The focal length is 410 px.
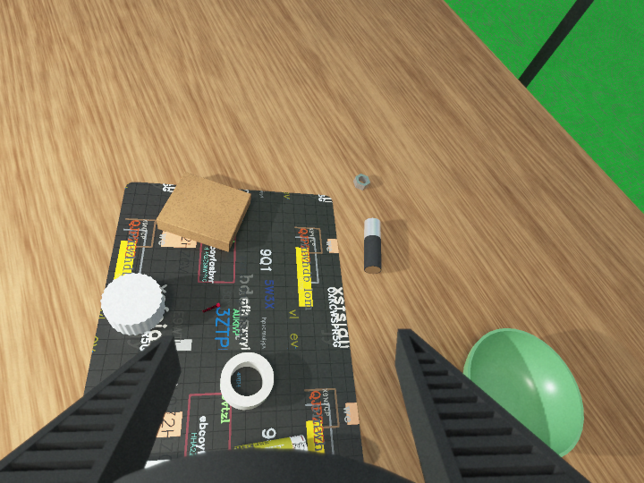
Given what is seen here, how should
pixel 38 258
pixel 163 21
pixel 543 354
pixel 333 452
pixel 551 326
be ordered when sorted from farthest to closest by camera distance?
1. pixel 163 21
2. pixel 551 326
3. pixel 543 354
4. pixel 38 258
5. pixel 333 452

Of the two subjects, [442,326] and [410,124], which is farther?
[410,124]

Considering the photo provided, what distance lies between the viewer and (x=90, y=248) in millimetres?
437

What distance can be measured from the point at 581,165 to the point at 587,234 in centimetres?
15.7

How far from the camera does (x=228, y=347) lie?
0.415 meters

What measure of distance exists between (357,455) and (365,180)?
0.343 metres

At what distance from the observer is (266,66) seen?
25.86 inches

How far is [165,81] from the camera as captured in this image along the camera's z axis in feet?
1.931

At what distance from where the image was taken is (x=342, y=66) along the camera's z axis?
70.2 cm

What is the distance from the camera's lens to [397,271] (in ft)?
1.673

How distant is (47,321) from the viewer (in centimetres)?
39.0

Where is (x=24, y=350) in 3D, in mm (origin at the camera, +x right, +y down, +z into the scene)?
(-273, 100, 374)

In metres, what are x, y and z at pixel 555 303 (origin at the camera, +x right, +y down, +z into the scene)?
(0.309, 0.082, 0.539)

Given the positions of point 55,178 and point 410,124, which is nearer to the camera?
point 55,178

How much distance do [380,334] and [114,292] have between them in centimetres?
28.0

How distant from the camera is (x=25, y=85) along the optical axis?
0.529 metres

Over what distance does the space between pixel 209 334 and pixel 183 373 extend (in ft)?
0.147
